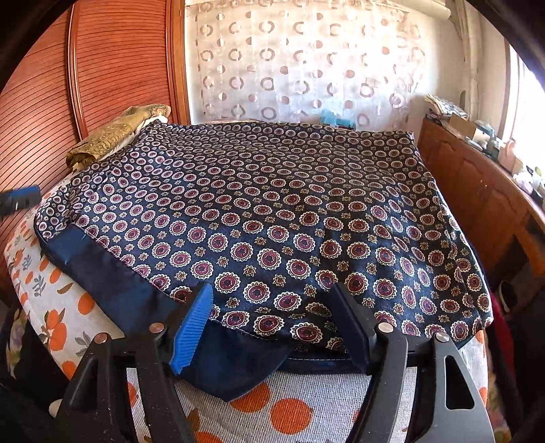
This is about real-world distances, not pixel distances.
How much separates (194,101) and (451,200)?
105.80 inches

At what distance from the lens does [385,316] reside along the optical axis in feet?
0.386

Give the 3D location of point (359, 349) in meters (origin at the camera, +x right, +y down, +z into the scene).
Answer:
(0.036, 0.046, 0.074)

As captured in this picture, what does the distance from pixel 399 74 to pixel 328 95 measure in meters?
0.773

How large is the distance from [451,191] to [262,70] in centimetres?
199.2

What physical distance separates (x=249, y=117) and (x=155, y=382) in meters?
2.413

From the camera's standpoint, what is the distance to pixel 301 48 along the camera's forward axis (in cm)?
146.3

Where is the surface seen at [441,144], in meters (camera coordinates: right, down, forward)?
(1.427, -0.749, 1.282)

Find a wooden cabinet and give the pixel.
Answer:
(477, 190)

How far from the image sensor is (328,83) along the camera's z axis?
5.469ft

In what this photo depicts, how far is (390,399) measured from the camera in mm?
42

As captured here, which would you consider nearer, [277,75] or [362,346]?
[362,346]

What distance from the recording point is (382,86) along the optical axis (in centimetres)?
148.5

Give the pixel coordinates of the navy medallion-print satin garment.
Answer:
(273,211)

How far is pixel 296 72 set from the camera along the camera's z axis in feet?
5.428

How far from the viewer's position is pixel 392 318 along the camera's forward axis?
11.6 cm

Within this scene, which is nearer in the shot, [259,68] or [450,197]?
[450,197]

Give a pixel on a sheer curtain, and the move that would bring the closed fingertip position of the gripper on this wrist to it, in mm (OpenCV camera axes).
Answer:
(307, 64), offset (339, -1635, 1443)

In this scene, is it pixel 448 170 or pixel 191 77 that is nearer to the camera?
pixel 448 170

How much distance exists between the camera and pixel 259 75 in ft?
5.721
